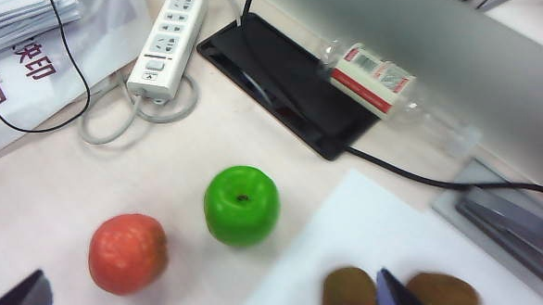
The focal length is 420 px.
To be level with the green apple at pixel (241, 200), the gripper must still advance 9.5 inches.
